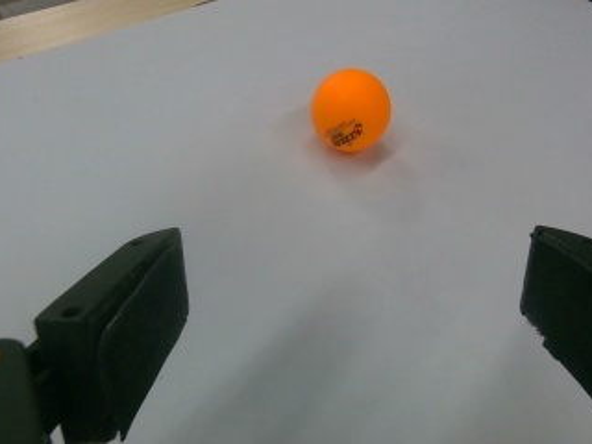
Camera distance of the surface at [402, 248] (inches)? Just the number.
7

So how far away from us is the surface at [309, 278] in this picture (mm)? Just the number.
166

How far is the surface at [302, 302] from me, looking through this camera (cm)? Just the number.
16

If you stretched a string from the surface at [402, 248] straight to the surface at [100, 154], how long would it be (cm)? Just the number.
15

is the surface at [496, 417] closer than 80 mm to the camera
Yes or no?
no

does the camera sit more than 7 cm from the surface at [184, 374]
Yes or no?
yes

